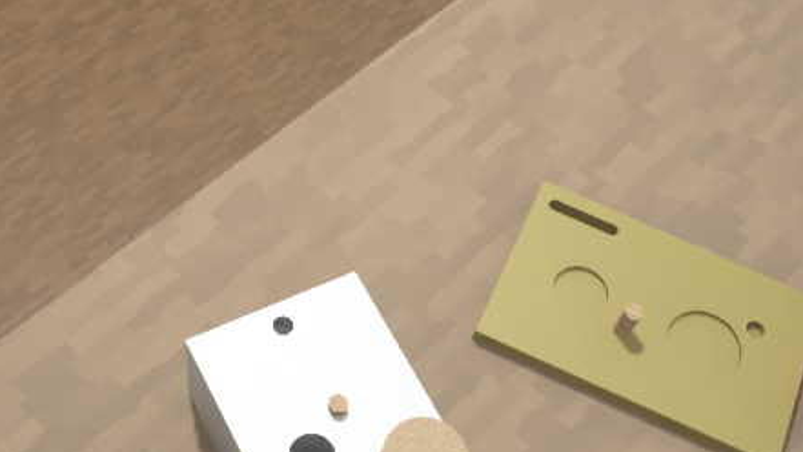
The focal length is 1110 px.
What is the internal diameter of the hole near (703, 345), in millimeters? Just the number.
53
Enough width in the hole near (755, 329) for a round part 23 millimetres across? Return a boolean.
false
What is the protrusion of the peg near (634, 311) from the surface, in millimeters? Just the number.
27
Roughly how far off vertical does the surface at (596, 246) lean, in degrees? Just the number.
90
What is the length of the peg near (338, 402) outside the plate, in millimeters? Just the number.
7
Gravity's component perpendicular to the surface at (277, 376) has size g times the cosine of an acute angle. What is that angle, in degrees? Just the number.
0
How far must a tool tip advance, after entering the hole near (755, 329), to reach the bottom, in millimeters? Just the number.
6
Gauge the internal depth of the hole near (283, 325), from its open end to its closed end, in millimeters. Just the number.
14
